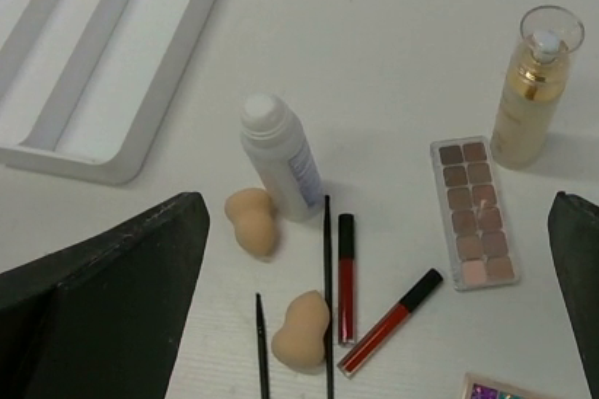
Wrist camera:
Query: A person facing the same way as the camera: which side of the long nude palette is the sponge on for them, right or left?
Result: Left
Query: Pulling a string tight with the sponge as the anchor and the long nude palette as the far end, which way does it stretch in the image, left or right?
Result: Right
